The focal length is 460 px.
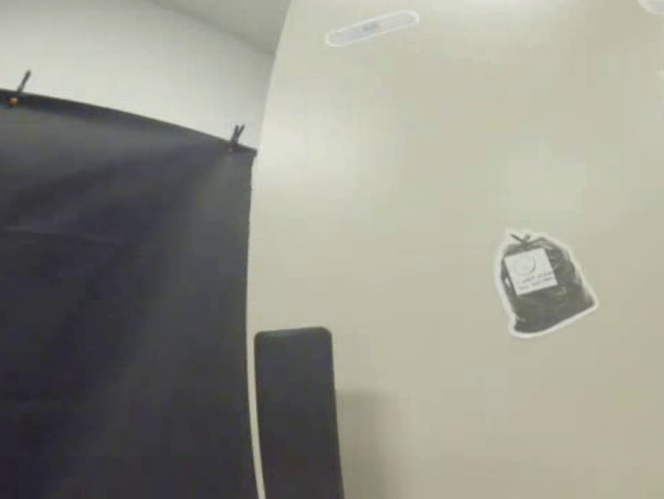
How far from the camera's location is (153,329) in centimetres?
54.8

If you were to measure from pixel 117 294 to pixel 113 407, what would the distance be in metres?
0.162

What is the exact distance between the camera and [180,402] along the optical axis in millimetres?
517

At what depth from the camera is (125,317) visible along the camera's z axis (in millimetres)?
531

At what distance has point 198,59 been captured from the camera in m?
1.253

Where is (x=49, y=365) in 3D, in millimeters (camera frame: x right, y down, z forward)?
(-365, 134, 460)

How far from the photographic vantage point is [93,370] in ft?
1.588

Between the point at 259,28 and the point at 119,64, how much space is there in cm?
55.8

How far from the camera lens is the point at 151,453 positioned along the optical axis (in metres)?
0.458

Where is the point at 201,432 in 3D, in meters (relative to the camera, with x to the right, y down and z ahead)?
(-0.181, 0.256, 0.515)

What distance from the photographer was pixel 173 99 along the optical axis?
1209 mm

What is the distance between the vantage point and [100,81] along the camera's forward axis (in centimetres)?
100.5

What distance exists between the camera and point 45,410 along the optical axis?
43.8 centimetres

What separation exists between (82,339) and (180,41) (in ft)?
3.634

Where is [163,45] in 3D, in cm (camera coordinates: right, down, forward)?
(-52.9, -71.5, 113.5)

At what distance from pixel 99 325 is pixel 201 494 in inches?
10.84
